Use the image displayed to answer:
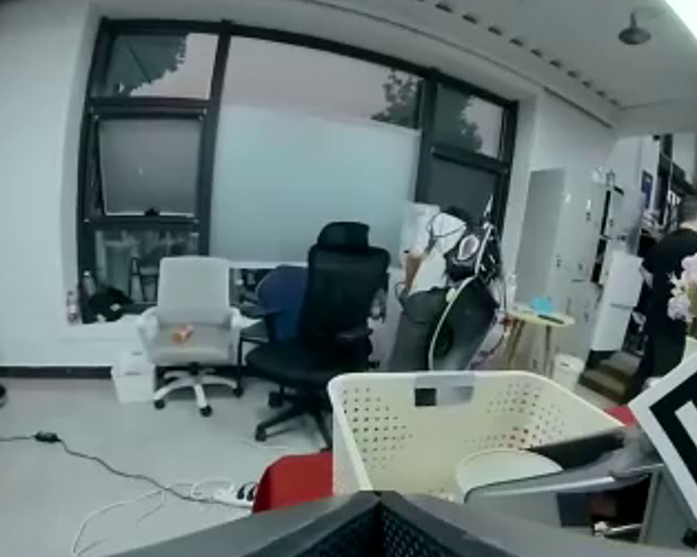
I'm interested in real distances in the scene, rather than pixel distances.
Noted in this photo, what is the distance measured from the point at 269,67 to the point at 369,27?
78.4cm

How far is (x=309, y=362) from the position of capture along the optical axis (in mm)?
1573

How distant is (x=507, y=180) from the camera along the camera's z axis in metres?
2.98

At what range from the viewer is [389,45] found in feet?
7.97

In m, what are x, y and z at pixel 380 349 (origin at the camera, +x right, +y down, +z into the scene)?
(0.247, 0.548, 2.542)

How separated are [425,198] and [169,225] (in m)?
2.02

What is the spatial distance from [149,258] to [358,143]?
1.84 meters

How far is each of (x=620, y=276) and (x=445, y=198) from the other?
1.80 meters

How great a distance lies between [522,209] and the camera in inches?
110.06

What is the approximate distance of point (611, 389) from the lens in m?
2.35

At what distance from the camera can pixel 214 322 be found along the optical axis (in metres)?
2.06

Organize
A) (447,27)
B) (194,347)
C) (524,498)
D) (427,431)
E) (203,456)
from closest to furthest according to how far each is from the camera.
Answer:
(524,498)
(427,431)
(203,456)
(194,347)
(447,27)

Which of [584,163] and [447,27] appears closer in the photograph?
[447,27]

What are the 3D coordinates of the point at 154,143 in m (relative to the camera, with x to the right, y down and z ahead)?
(-1.397, -1.007, 2.249)

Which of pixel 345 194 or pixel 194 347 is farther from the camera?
pixel 345 194

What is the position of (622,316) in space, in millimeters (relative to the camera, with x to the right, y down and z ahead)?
(2668, 289, 2685)

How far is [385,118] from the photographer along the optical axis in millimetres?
2688

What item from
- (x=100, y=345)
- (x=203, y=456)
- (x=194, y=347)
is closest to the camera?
(x=203, y=456)

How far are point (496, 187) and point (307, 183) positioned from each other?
1.76 metres

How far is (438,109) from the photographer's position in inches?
109.06

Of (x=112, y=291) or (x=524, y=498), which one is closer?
(x=524, y=498)

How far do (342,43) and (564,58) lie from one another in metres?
1.89

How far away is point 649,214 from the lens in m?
3.20
